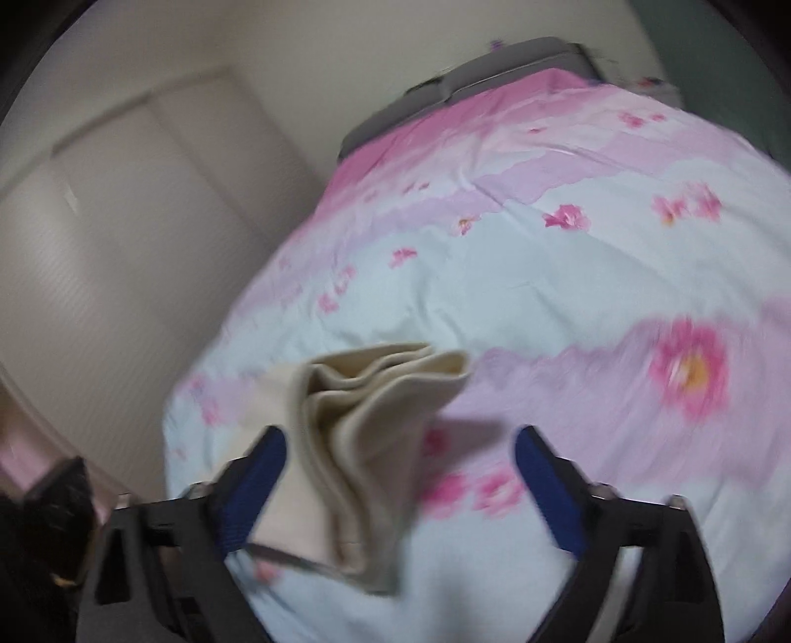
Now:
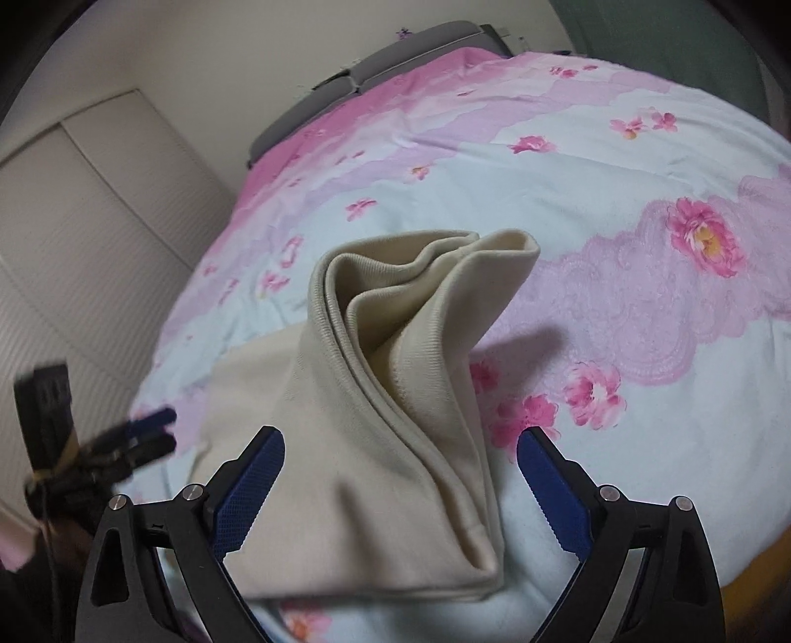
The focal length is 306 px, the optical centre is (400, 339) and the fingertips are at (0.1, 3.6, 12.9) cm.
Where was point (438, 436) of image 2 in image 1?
[354, 485]
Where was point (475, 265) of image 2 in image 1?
[404, 385]
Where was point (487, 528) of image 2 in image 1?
[368, 547]
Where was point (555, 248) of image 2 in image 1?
[534, 348]
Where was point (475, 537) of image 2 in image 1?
[353, 548]
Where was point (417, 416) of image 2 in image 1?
[343, 471]
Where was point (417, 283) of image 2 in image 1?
[359, 390]
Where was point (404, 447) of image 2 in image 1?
[324, 488]
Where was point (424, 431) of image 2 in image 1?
[345, 481]
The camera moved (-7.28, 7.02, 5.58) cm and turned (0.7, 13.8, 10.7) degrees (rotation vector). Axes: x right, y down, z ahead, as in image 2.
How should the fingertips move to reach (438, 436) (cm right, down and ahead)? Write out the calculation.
Same point in image 1: (354, 485)
Lens distortion: small
With the camera's turn undone = (354, 485) rotated by (-0.7, -13.8, -10.7) degrees = (305, 512)
Parallax in x = 305 − 438 = -133 px
Pixels from centre = 305 − 400 = -95 px
Depth = (focal length × move right − pixels from centre × move ahead) / parallax = (306 × (-7.28) − (-95) × 5.58) / (-133) = (-2227.68 − (-530.1)) / (-133) = -1697.58 / (-133) = 12.8 cm
Right of the camera ≈ 1.7 cm
Down from the camera ≈ 4.2 cm
Offset = (right, down, depth) − fingertips = (1.7, 4.2, 12.8) − (0.1, 3.6, 12.9) = (1.6, 0.6, -0.1) cm
If I closed now, would that point be between the fingertips? yes
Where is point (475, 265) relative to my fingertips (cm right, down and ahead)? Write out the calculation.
Same point in image 1: (404, 385)
Lens distortion: small
With the camera's turn undone = (404, 385) rotated by (-0.7, -13.8, -10.7) degrees = (339, 395)
Parallax in x = 339 − 475 = -136 px
Pixels from centre = 339 − 400 = -61 px
Depth = (focal length × move right − pixels from centre × move ahead) / parallax = (306 × (-7.28) − (-61) × 5.58) / (-136) = (-2227.68 − (-340.38)) / (-136) = -1887.3 / (-136) = 13.9 cm
Right of the camera ≈ 3.6 cm
Down from the camera ≈ -3.5 cm
Offset = (right, down, depth) − fingertips = (3.6, -3.5, 13.9) − (0.1, 3.6, 12.9) = (3.5, -7.1, 1.0) cm
If I closed now, would that point be between the fingertips? no
